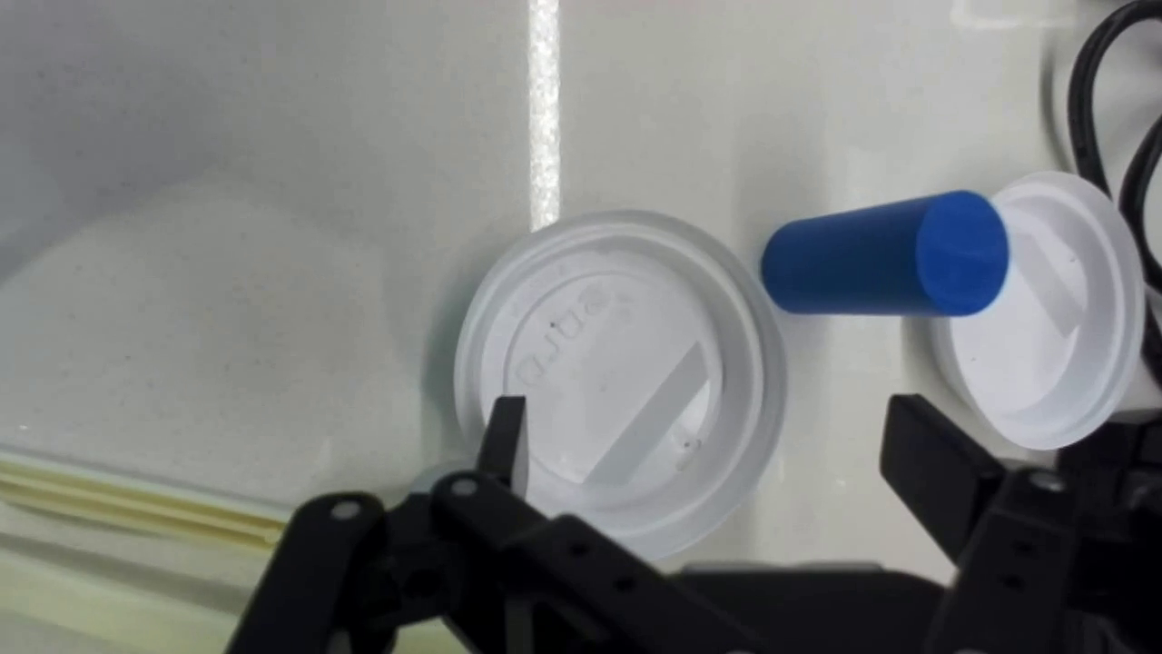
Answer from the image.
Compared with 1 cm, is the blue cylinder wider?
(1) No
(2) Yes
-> 2
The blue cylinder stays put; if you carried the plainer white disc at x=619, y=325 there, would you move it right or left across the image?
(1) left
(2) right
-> 2
